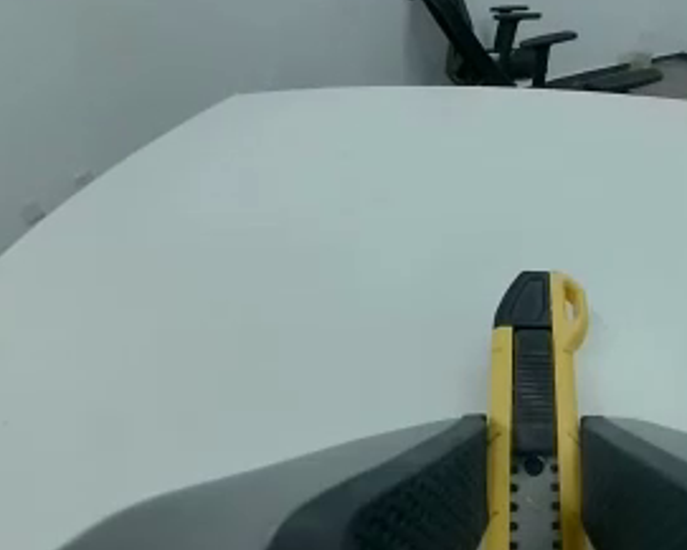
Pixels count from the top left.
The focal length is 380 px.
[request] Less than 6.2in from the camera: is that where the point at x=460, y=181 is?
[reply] no
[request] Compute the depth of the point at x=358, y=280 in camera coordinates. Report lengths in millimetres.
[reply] 301mm
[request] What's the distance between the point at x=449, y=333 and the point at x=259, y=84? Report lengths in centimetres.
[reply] 290.0cm
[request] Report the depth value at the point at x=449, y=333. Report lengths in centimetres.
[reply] 24.4cm
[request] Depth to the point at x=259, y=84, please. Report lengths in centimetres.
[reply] 273.5cm
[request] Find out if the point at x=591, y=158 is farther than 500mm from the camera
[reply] no
